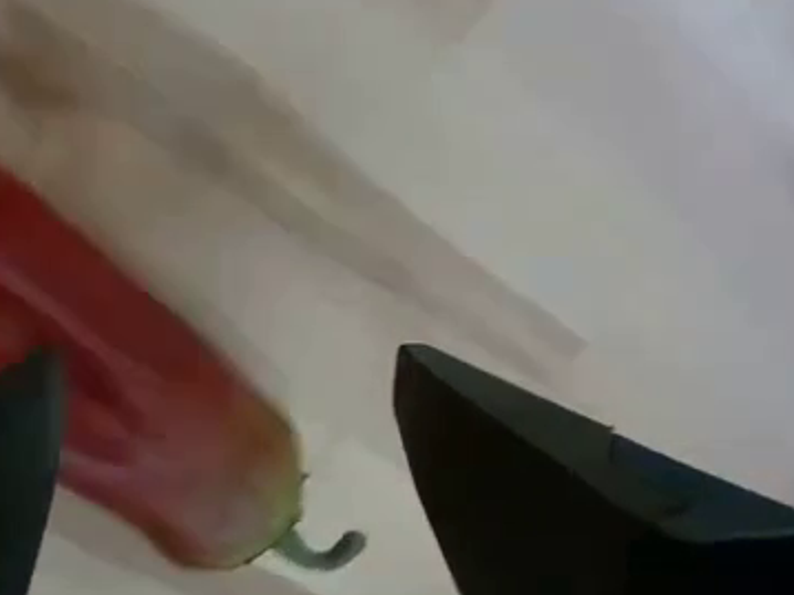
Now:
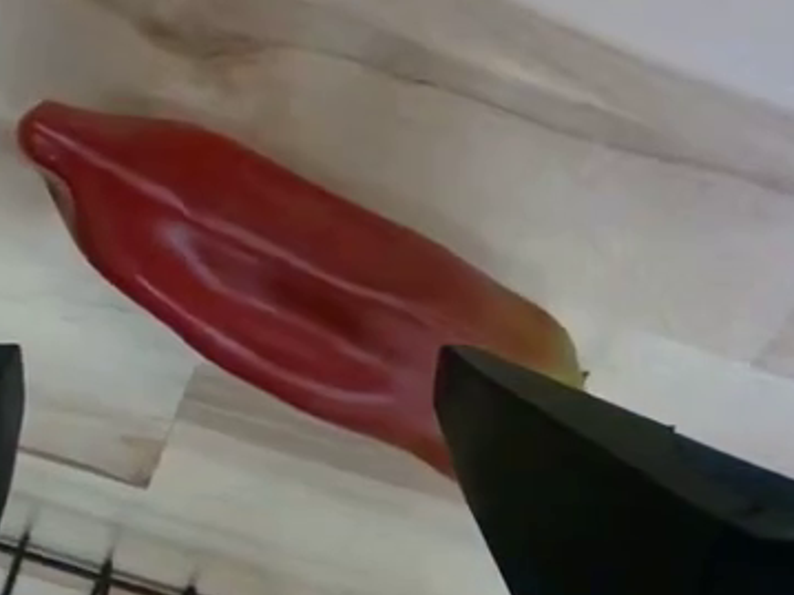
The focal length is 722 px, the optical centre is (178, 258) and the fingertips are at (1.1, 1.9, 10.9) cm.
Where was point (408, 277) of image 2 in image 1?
[170, 359]
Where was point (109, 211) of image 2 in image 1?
out of view
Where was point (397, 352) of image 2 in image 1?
[145, 430]
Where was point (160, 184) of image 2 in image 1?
out of view
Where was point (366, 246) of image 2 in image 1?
[135, 318]
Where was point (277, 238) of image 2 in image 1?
[54, 295]
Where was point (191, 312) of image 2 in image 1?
out of view
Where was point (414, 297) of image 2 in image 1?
[172, 379]
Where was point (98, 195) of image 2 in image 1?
out of view
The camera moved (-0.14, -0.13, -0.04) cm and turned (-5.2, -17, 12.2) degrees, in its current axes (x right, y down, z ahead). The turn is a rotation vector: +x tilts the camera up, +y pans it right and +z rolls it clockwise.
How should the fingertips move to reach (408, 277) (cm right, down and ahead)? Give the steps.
Match in image 1: (170, 359)
Lens distortion: small
Corrected for the turn = (170, 359) rotated by (5.2, 17, -12.2) degrees = (403, 272)
Shift in x = 403 − 408 = -5 px, too small to triangulate
Depth by eye ≈ 14.7 cm
Right of the camera = (x − centre x) × depth / focal length = (408 − 178) × 14.7 / 722 = 4.7 cm
Down from the camera = (y − centre y) × depth / focal length = (277 − 258) × 14.7 / 722 = 0.4 cm
From the fingertips = (right, down, depth) − fingertips = (4.7, 0.4, 14.7) − (1.1, 1.9, 10.9) = (3.6, -1.5, 3.8) cm
Between the fingers? no
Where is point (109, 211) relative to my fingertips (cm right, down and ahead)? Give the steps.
Match in image 1: out of view, so can't triangulate
Depth by eye ≈ 14.1 cm
Right of the camera = (x − centre x) × depth / focal length = (109 − 178) × 14.1 / 722 = -1.3 cm
Down from the camera = (y − centre y) × depth / focal length = (211 − 258) × 14.1 / 722 = -0.9 cm
From the fingertips = (right, down, depth) − fingertips = (-1.3, -0.9, 14.1) − (1.1, 1.9, 10.9) = (-2.4, -2.8, 3.2) cm
Between the fingers? no
